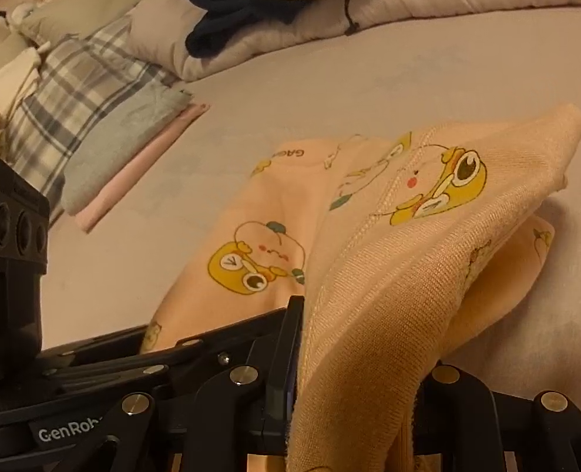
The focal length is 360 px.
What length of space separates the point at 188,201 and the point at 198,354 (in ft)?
0.820

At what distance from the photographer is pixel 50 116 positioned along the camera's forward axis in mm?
622

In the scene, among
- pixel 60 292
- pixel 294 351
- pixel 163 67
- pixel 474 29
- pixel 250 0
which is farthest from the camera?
pixel 163 67

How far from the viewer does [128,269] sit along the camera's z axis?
0.328 metres

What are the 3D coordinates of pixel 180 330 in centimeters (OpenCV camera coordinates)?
(-4.8, 4.1, 14.9)

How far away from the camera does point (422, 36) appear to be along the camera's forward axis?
0.342 metres

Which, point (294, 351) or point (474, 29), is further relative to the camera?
point (474, 29)

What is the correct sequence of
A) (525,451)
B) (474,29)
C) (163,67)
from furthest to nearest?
1. (163,67)
2. (474,29)
3. (525,451)

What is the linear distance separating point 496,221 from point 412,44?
1.153 feet

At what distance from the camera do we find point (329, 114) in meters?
0.317

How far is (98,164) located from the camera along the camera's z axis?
47.0 centimetres

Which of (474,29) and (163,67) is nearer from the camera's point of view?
(474,29)

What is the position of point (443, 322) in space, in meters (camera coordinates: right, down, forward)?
(0.029, 0.017, 0.065)

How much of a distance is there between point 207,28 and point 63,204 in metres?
0.387

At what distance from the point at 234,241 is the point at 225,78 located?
508 mm

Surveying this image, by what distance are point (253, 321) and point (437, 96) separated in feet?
0.739

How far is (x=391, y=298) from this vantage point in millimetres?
68

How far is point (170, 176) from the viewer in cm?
42.3

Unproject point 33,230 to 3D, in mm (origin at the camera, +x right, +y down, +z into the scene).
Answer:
(-131, 0, 149)

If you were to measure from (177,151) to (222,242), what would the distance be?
33.7 cm

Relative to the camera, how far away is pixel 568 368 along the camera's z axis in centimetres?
9.9

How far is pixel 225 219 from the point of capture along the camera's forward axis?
0.185 m

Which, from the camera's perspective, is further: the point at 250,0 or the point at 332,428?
the point at 250,0
